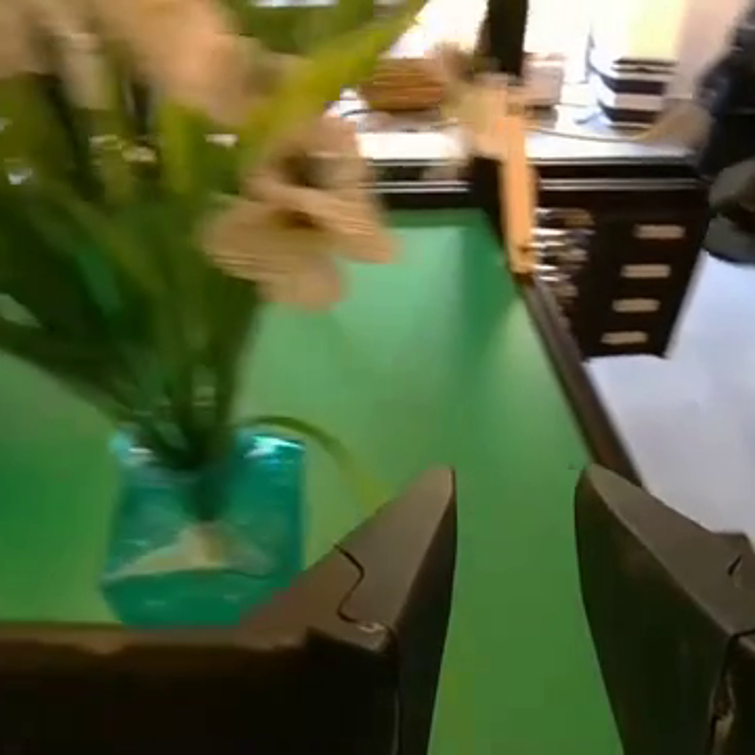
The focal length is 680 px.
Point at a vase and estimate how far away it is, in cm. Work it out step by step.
Position in the image: (204, 558)
Endpoints: (114, 529), (303, 529)
Apparent size = 303 − 114 = 189 px
Actual size ≈ 6.3 cm
Depth = focal length × actual size ÷ apparent size = 680 × 6.3 ÷ 189 = 22.7 cm
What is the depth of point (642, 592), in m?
0.075
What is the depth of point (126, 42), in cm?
11.3
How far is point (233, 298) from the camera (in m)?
0.164
